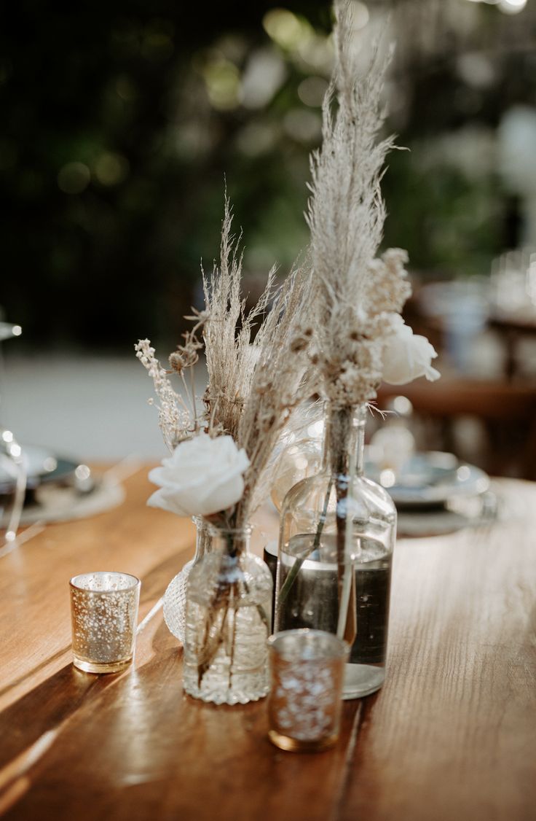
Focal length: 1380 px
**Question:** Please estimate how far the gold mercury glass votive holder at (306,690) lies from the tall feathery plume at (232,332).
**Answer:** 9.3 inches.

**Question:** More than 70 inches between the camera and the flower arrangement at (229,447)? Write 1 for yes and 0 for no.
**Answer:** 0

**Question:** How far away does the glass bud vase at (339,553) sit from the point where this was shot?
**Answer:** 35.2 inches.

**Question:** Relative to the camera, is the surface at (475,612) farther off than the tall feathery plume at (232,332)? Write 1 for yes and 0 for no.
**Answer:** 1

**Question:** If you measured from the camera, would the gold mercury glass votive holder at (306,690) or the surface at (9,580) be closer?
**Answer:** The gold mercury glass votive holder at (306,690).

